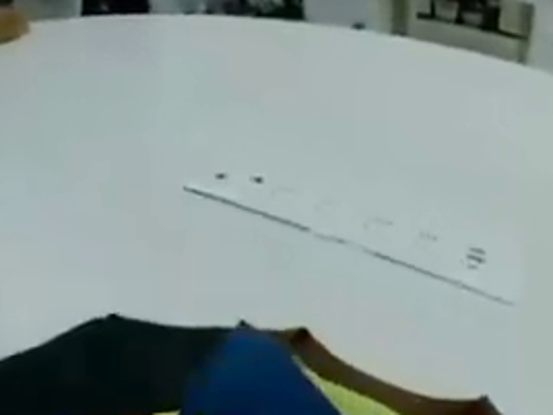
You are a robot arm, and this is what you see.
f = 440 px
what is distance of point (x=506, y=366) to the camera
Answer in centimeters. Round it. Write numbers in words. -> twenty-four centimetres
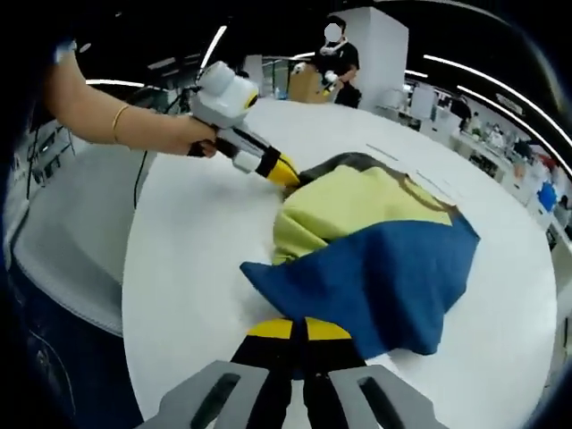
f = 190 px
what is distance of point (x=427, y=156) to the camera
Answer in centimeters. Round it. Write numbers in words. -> forty-six centimetres
